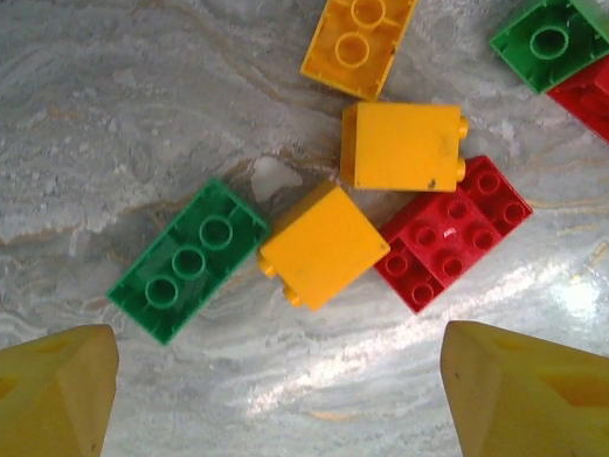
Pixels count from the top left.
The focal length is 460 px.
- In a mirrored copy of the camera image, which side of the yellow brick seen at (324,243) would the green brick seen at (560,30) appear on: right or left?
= left
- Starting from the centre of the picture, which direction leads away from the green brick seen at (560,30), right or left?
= left
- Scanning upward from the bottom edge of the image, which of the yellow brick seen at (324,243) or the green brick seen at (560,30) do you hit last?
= the green brick
